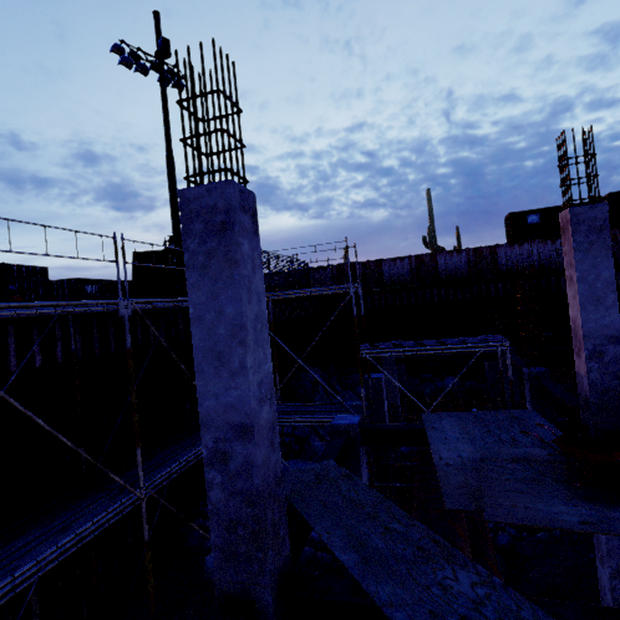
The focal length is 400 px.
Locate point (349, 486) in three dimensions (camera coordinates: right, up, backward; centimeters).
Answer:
(58, -268, -616)

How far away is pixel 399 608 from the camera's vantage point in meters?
3.71

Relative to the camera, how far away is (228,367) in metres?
3.98

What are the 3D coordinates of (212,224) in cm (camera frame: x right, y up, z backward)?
(-99, 86, -396)

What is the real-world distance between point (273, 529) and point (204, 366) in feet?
5.95

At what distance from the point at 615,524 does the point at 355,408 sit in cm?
866

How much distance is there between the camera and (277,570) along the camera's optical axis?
415 cm

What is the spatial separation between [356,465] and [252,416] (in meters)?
5.61

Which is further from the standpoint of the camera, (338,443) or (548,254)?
(548,254)

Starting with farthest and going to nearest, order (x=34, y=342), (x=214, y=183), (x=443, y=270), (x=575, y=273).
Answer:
1. (x=443, y=270)
2. (x=34, y=342)
3. (x=575, y=273)
4. (x=214, y=183)

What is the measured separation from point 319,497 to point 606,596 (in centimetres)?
639

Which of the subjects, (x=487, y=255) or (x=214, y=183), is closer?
(x=214, y=183)

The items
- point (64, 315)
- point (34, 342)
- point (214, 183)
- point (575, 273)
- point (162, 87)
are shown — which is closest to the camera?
point (214, 183)

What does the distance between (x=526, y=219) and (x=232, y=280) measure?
3390 centimetres

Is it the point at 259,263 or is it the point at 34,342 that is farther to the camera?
the point at 34,342

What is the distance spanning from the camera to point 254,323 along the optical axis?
13.6ft

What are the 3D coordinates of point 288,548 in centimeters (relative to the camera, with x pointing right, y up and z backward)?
(-25, -263, -448)

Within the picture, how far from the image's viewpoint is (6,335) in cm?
747

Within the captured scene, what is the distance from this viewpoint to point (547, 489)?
17.7ft

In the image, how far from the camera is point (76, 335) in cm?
894

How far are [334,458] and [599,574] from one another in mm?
5831

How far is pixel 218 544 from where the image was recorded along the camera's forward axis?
4092mm

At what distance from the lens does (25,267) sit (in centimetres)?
1827
